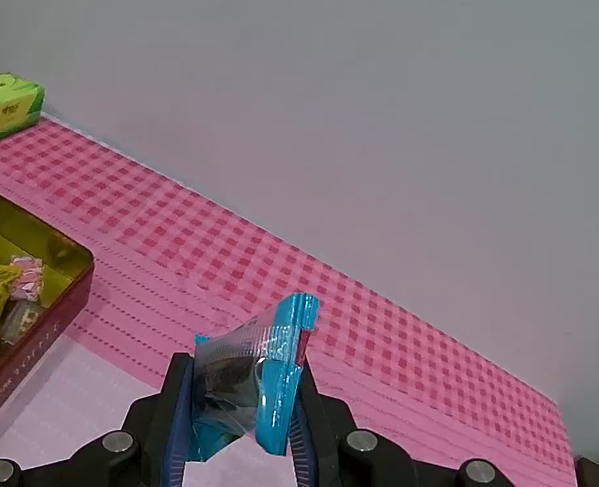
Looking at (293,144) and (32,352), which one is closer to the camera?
(32,352)

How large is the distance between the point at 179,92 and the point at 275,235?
0.238 meters

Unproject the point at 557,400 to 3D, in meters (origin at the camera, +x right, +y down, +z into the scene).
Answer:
(0.505, 0.283, 0.605)

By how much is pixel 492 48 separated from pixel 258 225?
1.292 feet

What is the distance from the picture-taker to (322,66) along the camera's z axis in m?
0.447

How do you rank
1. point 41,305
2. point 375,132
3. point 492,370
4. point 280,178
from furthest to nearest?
1. point 492,370
2. point 280,178
3. point 375,132
4. point 41,305

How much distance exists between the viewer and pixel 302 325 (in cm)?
11.8

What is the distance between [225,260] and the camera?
18.37 inches

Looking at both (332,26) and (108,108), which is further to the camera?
(108,108)

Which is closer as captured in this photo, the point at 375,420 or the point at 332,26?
the point at 375,420

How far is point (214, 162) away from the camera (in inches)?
20.66

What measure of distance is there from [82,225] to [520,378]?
2.335 ft

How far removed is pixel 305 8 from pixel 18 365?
46.3cm

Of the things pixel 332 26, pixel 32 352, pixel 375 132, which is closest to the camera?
pixel 32 352

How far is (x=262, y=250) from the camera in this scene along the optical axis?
51.8 cm

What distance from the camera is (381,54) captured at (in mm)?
429

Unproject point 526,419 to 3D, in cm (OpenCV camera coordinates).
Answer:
(37.5, 26.9, 52.1)

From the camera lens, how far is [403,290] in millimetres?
564

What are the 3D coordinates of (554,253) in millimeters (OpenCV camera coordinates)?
(376, 10, 499)

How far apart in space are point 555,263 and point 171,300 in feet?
1.723

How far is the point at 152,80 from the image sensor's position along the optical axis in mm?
482

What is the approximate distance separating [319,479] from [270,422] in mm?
24

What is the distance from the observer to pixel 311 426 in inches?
3.33
